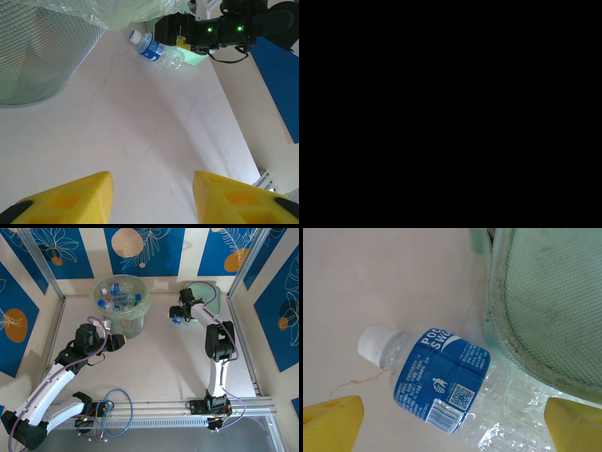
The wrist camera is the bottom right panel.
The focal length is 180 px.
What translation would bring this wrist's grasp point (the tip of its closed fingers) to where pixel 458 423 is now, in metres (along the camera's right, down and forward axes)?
(0.002, 0.014, 0.010)

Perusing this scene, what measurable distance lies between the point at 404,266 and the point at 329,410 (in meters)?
0.144

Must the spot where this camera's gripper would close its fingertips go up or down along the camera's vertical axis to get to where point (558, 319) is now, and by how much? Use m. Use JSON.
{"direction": "up", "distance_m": 0.042}

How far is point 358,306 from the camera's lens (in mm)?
179

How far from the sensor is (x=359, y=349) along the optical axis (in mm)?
131

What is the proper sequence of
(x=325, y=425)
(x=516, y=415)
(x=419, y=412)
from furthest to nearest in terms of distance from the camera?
(x=516, y=415)
(x=419, y=412)
(x=325, y=425)

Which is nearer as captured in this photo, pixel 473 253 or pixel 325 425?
pixel 325 425

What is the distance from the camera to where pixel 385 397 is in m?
0.171

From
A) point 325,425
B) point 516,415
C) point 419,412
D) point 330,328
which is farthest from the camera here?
point 330,328

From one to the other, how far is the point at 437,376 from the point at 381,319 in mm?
101

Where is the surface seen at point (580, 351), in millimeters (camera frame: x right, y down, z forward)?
(52, 5, 74)

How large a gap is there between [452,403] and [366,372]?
0.108m

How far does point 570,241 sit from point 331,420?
12.3 cm

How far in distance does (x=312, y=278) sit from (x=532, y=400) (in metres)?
0.243

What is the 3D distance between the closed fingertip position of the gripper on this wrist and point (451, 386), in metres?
0.012

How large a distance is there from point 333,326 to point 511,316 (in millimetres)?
176

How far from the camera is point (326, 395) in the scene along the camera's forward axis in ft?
0.577

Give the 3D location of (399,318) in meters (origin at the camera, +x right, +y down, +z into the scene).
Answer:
(-0.049, -0.021, 0.174)

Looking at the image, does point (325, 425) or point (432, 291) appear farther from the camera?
point (432, 291)

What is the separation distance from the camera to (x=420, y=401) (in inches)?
4.19

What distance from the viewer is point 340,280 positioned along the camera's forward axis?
182 millimetres

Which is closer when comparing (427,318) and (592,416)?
(592,416)

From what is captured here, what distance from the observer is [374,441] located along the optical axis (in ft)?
0.555

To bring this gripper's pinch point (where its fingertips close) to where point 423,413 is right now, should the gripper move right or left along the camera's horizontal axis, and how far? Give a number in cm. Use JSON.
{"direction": "left", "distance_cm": 1.8}

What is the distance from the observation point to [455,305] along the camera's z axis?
17.0 cm

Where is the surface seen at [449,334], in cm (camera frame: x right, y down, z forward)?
(-0.1, -0.4, 12.7)

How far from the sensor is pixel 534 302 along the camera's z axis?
77 mm
